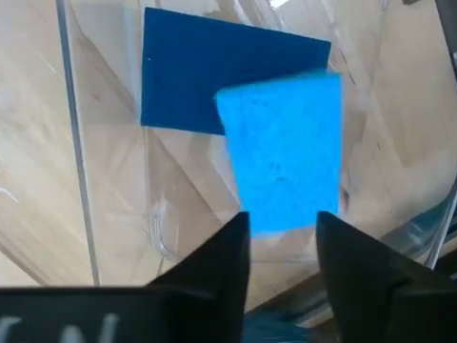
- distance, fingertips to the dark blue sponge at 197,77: 0.11 m
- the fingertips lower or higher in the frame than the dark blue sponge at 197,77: lower
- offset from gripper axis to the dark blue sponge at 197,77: left by 0.04 m and up by 0.05 m
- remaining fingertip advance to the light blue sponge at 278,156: 0.07 m
